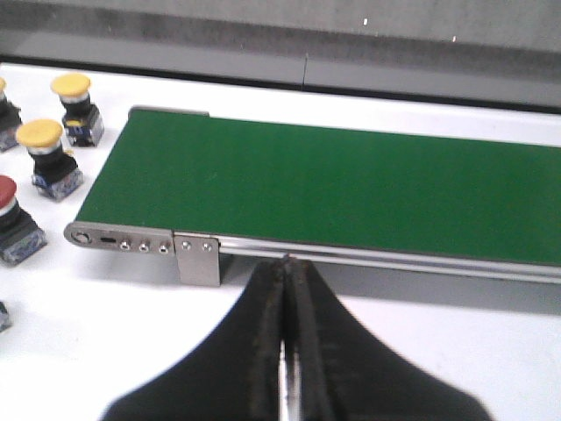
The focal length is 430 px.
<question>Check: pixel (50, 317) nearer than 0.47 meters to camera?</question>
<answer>yep</answer>
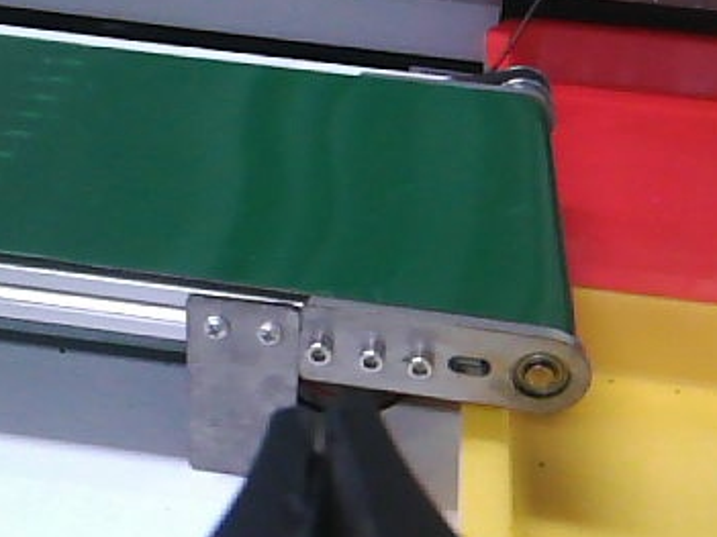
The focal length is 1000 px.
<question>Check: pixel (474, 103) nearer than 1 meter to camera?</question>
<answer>yep</answer>
